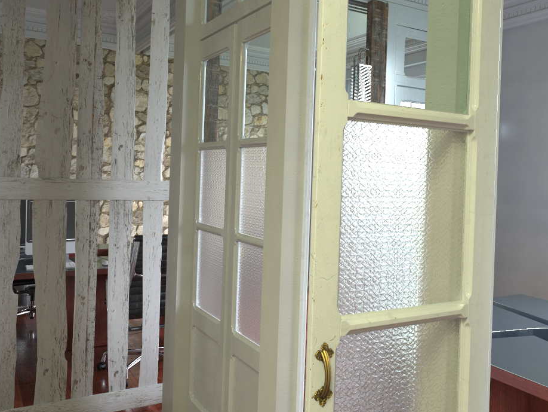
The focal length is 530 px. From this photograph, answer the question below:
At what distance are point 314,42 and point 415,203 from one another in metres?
0.99

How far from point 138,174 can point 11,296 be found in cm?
328

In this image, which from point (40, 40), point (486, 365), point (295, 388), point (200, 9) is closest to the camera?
point (486, 365)

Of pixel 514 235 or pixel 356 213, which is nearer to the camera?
pixel 356 213

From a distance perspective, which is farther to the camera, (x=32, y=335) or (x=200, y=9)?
(x=32, y=335)

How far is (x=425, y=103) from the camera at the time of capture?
3.76 feet

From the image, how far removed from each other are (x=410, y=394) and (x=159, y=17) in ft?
8.93

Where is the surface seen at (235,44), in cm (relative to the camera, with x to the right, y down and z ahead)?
(-18, -77, 248)

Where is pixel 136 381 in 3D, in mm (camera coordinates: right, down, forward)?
(-951, 1206, 3740)

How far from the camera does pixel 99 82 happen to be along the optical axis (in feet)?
9.95

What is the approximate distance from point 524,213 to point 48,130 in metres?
3.67

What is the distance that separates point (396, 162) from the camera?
3.66 feet

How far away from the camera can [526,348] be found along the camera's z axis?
2599 mm

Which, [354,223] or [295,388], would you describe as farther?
[295,388]

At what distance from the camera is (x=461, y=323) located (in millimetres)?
1245

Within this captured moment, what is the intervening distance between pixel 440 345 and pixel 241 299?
4.33ft

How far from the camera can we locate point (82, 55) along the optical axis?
2.97 meters

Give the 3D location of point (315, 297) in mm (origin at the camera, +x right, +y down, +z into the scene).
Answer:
(79, 173, 1016)

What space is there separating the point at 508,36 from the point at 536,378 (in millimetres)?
3274

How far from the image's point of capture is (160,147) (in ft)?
10.6

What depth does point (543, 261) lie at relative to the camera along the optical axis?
167 inches

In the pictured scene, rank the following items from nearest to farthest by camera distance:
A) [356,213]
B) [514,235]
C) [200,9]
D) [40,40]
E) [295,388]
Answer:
[356,213] < [295,388] < [200,9] < [514,235] < [40,40]

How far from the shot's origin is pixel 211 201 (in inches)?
108
